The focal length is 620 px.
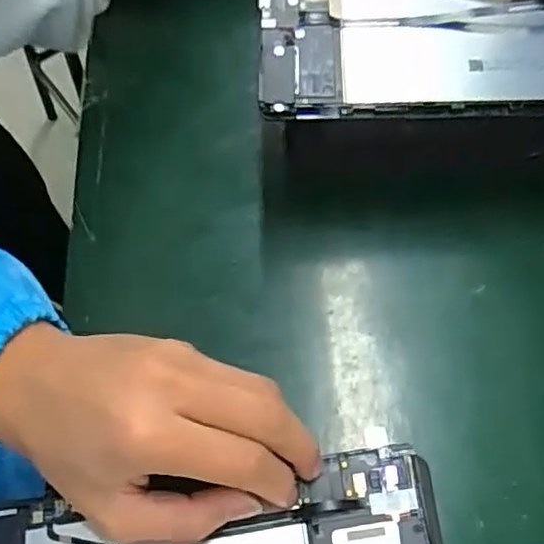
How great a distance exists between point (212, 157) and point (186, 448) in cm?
24.1

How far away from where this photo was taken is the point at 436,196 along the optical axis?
38.8 cm

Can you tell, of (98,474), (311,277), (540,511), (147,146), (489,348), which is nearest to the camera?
(98,474)

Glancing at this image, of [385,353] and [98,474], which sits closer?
[98,474]

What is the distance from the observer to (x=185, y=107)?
47.6cm

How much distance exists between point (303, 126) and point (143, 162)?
142mm

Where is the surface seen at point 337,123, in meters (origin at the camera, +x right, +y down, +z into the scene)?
(0.036, -0.078, 0.351)

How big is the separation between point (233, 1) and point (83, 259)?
22.9cm

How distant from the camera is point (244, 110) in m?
0.47

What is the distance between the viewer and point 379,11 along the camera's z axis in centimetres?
37.8

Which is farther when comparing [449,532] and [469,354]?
[469,354]

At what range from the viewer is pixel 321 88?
1.148 feet

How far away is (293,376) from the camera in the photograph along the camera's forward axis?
1.165 feet

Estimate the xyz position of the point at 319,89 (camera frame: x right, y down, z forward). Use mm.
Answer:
(26, -94, 349)

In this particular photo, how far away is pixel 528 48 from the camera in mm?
360

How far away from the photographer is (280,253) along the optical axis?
39.4cm

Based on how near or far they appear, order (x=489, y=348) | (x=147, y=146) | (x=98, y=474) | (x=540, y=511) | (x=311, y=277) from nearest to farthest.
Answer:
(x=98, y=474) → (x=540, y=511) → (x=489, y=348) → (x=311, y=277) → (x=147, y=146)

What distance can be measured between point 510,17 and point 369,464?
0.26m

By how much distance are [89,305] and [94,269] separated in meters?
0.03

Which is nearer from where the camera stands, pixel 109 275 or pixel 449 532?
pixel 449 532

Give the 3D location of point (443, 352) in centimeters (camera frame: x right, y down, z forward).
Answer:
(10.0, 4.8, 35.2)

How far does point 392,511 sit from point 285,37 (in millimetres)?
262

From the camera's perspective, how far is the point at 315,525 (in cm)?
29.0
